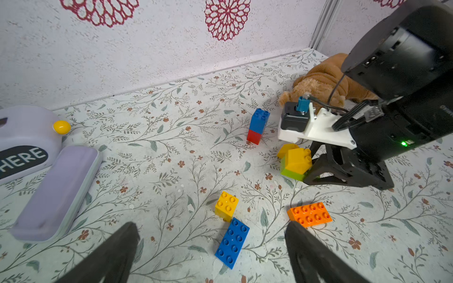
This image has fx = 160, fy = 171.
<question>Longest side of the orange eight-stud brick located at (309,215) — how long (mm)?</question>
<answer>69mm</answer>
<question>Is the red-and-blue tower nearer the camera than the flat blue eight-stud brick located at (233,242), or is it the reverse?</question>
<answer>the flat blue eight-stud brick</answer>
<question>Give the depth of the orange eight-stud brick located at (309,215) relative to the camera. Give it in mm.</question>
<answer>284mm</answer>
<question>Determine the distance from the orange eight-stud brick located at (309,215) to the yellow four-stud cube located at (226,205). Give it in mm.</question>
<answer>152mm</answer>
